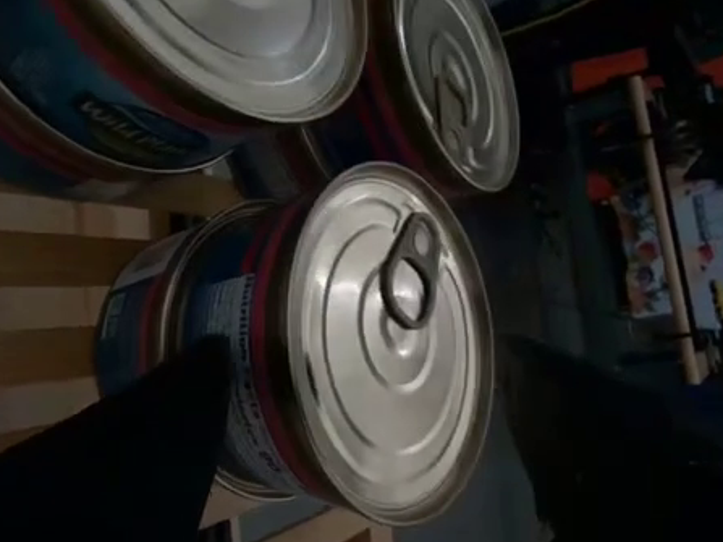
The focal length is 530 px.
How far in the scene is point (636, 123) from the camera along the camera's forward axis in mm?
2179

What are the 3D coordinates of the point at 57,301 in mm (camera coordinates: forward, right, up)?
(144, -88, -9)

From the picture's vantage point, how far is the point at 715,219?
306.9 centimetres

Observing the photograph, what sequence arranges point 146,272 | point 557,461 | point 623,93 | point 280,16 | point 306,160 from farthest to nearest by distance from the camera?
point 623,93
point 306,160
point 146,272
point 280,16
point 557,461

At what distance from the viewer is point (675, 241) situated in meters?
2.080

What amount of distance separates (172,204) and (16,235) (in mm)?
52

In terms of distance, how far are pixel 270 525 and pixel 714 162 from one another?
294.9 cm

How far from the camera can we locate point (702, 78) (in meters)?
2.233

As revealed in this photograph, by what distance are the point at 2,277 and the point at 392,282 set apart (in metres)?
0.105

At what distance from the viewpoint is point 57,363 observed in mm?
142

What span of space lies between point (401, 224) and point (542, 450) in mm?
60

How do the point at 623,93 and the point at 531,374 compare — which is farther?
the point at 623,93

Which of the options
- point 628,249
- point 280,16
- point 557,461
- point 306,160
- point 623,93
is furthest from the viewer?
point 628,249

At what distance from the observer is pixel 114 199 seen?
0.160 m

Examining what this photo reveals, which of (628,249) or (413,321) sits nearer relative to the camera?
(413,321)

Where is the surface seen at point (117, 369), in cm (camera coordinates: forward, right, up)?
(13.9, -6.7, -2.7)

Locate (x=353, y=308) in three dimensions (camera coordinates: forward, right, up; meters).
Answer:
(0.111, -0.002, -0.008)

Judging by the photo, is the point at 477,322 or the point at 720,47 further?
the point at 720,47

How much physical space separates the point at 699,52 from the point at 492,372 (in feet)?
9.294

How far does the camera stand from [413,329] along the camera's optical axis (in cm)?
12.4

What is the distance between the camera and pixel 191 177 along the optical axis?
0.186m

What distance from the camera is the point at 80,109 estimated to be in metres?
0.097

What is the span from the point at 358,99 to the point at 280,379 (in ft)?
0.307
